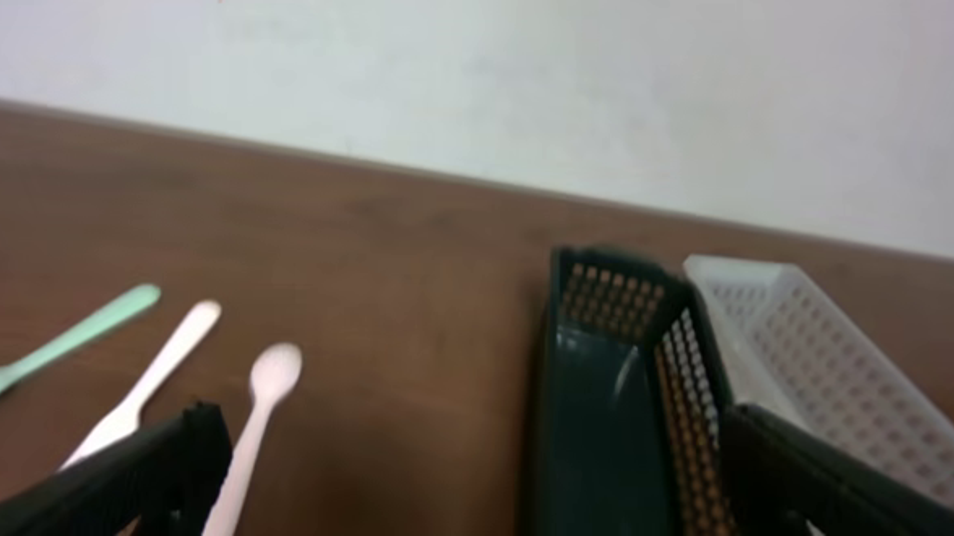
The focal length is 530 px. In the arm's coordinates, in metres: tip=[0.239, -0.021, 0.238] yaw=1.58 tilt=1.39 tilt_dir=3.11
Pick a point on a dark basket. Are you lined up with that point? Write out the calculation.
Dark basket: pixel (633, 397)
Going straight down, the gripper lands: below the picture
Gap right in the picture ≈ 0.198 m
Gap up in the picture ≈ 0.220 m
Picture right, in the arm's axes = (cos(yaw), sin(yaw)) = (cos(1.58), sin(1.58)) = (-0.009, 1.000)
Picture up, in the arm's axes = (-sin(yaw), cos(yaw)) = (-1.000, -0.009)
Move = gap right × picture right + gap up × picture up = 0.198 × (-0.009, 1.000) + 0.220 × (-1.000, -0.009) = (-0.222, 0.196) m
Goal = tip + move = (0.239, -0.021) + (-0.222, 0.196) = (0.017, 0.175) m
Distance to move = √((-0.222)² + 0.196²) = 0.296 m
Lined up (within 0.02 m)? 0.296 ≥ 0.02, so no
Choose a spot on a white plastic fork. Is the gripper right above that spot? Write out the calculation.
White plastic fork: pixel (193, 327)
Going straight down, the gripper lands: below the picture
Gap right in the picture ≈ -0.156 m
Gap up in the picture ≈ 0.225 m
Picture right, in the arm's axes = (cos(yaw), sin(yaw)) = (cos(1.58), sin(1.58)) = (-0.009, 1.000)
Picture up, in the arm's axes = (-sin(yaw), cos(yaw)) = (-1.000, -0.009)
Move = gap right × picture right + gap up × picture up = -0.156 × (-0.009, 1.000) + 0.225 × (-1.000, -0.009) = (-0.224, -0.158) m
Goal = tip + move = (0.239, -0.021) + (-0.224, -0.158) = (0.015, -0.179) m
Distance to move = √((-0.224)² + (-0.158)²) = 0.274 m
Lined up (within 0.02 m)? 0.274 ≥ 0.02, so no
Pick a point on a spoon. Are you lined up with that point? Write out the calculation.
Spoon: pixel (276, 366)
Going straight down, the gripper lands: below the picture
Gap right in the picture ≈ -0.087 m
Gap up in the picture ≈ 0.202 m
Picture right, in the arm's axes = (cos(yaw), sin(yaw)) = (cos(1.58), sin(1.58)) = (-0.009, 1.000)
Picture up, in the arm's axes = (-sin(yaw), cos(yaw)) = (-1.000, -0.009)
Move = gap right × picture right + gap up × picture up = -0.087 × (-0.009, 1.000) + 0.202 × (-1.000, -0.009) = (-0.201, -0.089) m
Goal = tip + move = (0.239, -0.021) + (-0.201, -0.089) = (0.038, -0.110) m
Distance to move = √((-0.201)² + (-0.089)²) = 0.220 m
Lined up (within 0.02 m)? 0.220 ≥ 0.02, so no
